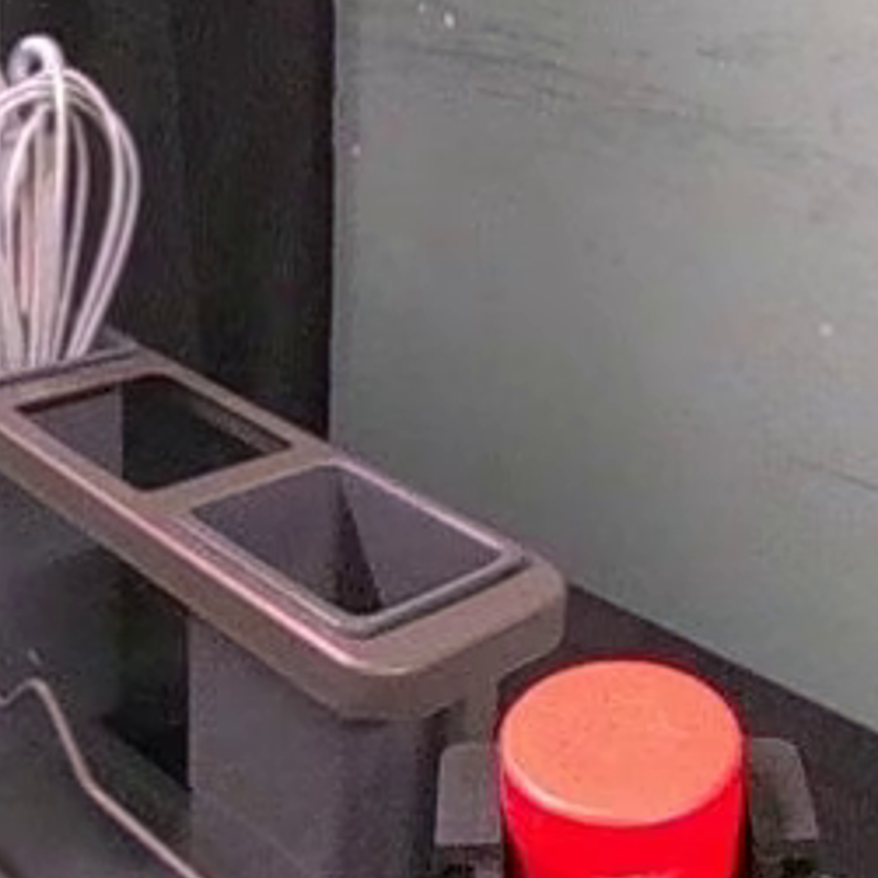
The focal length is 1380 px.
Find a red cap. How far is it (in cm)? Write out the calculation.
Position in the image: (617, 802)
Edge pixels: (501, 813), (746, 813)
Size in pixels = 746 - 501 = 245 px
True size: about 2.4 cm
Distance from the camera = focal length * true size / size in pixels = 1380 * 2.4 / 245 = 13.5 cm
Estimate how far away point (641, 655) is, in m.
0.576
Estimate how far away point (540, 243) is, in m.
0.962
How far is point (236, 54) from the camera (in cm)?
100.8
